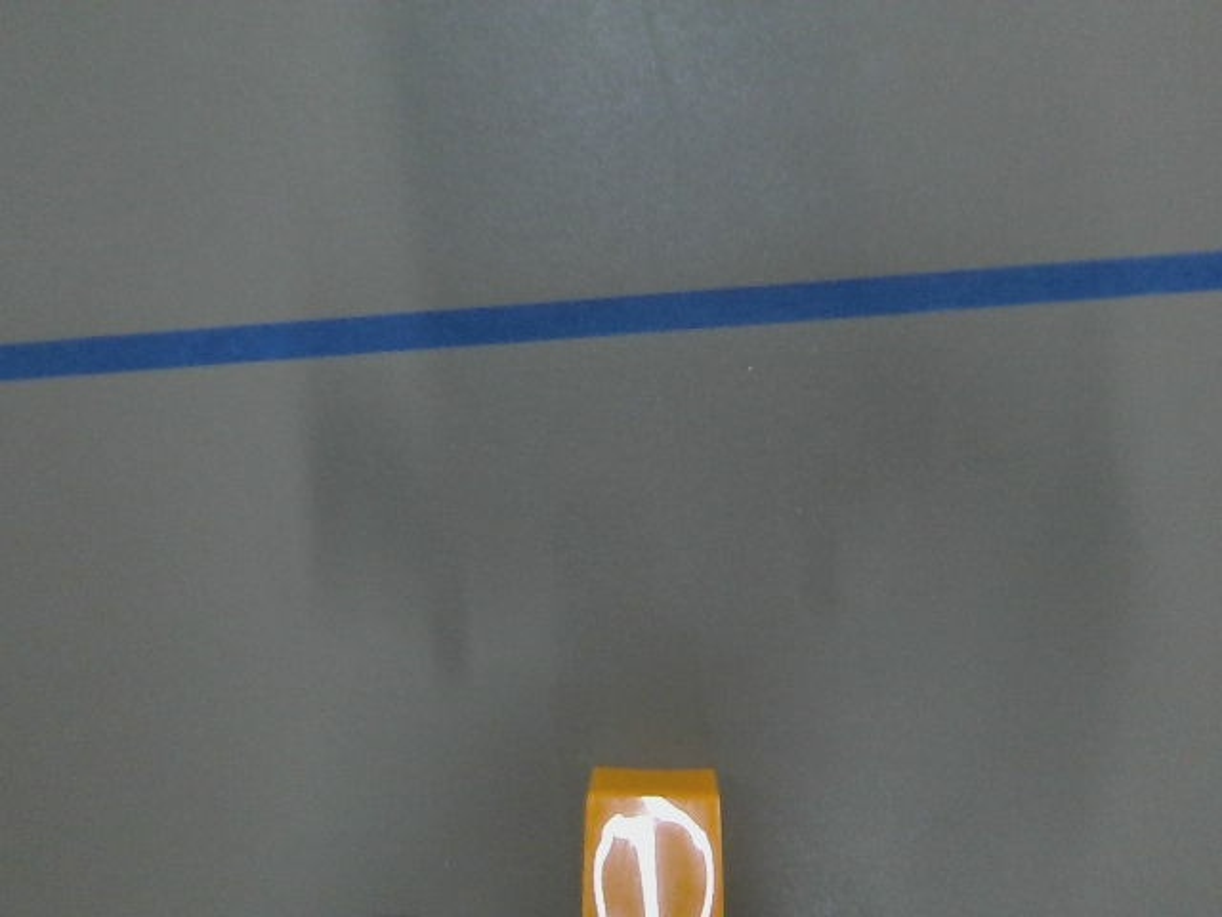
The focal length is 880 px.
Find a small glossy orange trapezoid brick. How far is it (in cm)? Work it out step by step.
Pixel: (652, 820)
Edge pixels: (585, 842), (720, 842)
Size in the image = 720 - 585 = 135 px
Actual size: about 3.0 cm
Distance = focal length * actual size / size in the image = 880 * 3.0 / 135 = 19.6 cm
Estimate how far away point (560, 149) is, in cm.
23.0
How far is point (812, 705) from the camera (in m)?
0.223
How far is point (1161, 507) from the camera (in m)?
0.220
